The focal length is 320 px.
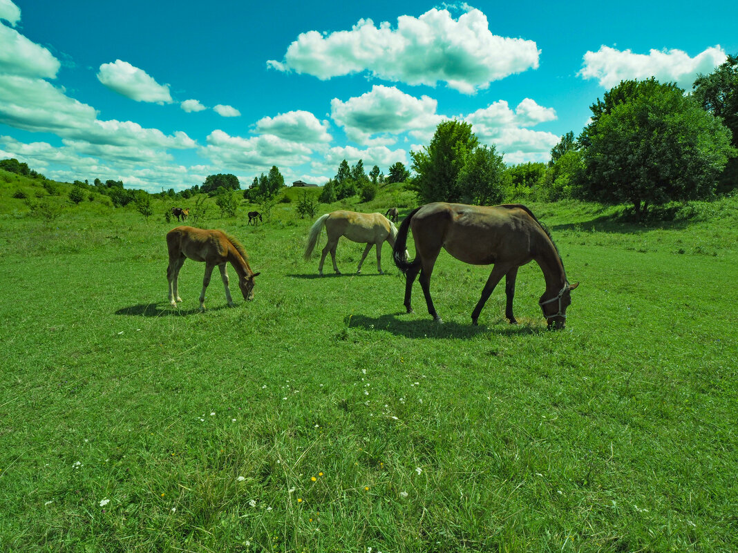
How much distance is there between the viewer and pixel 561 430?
3.75 metres

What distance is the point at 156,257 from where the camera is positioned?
15.2 m

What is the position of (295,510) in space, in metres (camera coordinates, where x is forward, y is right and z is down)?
(2.58, -0.60, 1.91)

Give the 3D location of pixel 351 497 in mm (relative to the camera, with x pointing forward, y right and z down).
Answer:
(2738, -153, 1915)

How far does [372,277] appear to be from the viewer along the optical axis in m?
12.0

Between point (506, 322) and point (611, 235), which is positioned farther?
point (611, 235)

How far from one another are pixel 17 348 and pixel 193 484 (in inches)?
224

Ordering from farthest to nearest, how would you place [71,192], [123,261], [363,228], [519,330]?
[71,192] → [123,261] → [363,228] → [519,330]

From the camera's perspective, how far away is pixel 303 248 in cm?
1766

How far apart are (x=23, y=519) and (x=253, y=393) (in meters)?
2.25

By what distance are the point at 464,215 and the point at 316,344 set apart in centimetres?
430

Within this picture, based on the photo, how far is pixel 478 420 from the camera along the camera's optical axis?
3.85 metres

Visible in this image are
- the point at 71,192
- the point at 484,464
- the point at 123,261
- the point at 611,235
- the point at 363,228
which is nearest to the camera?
the point at 484,464

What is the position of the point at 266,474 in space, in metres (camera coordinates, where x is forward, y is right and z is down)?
(3.04, -0.99, 1.91)

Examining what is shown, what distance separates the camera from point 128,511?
2.59 meters

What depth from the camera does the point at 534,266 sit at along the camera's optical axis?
13695 mm

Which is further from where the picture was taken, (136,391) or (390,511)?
(136,391)

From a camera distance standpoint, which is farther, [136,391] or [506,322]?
[506,322]

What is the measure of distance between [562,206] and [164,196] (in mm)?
72143

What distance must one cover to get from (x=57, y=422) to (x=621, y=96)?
55.5m

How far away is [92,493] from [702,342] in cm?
982

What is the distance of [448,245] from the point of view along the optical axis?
24.0ft

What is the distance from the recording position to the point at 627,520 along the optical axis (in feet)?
8.63
